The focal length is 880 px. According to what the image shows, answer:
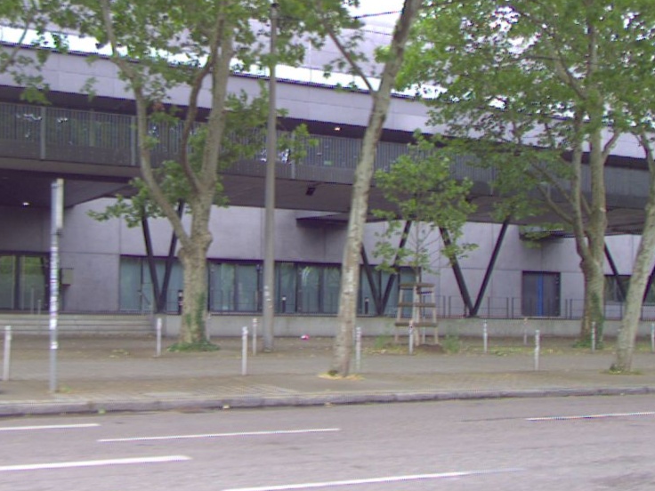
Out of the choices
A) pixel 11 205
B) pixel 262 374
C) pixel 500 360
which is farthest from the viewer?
pixel 11 205

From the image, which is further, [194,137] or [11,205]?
[11,205]

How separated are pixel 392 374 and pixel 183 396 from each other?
4814mm

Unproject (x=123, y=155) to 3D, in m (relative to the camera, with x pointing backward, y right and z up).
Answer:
(-28.04, -6.67, 2.84)

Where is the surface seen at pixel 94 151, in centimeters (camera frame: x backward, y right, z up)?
(-2757, -748, 294)

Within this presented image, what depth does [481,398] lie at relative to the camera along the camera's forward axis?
14.2 metres

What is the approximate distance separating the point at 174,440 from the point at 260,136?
57.6 ft

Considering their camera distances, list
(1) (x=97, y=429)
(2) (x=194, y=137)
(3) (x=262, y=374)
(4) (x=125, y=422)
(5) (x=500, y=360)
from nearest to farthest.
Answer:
(1) (x=97, y=429) < (4) (x=125, y=422) < (3) (x=262, y=374) < (5) (x=500, y=360) < (2) (x=194, y=137)

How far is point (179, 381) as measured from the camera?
1446 cm

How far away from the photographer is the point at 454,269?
41348 mm

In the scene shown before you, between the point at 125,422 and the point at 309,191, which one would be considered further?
the point at 309,191

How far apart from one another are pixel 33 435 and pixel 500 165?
24.1m

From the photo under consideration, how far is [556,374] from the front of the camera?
59.9 ft

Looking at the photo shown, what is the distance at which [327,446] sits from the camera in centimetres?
881

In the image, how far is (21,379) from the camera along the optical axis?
44.1 ft

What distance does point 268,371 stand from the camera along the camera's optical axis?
1615 centimetres

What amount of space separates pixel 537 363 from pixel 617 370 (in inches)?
74.9

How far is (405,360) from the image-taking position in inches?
787

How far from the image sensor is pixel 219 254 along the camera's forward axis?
43505 millimetres

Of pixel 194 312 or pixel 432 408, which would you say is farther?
pixel 194 312

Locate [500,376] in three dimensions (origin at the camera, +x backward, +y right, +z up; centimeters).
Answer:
(-1738, 324, -242)

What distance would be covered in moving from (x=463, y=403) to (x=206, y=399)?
151 inches

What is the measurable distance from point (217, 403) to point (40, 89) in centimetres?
1242
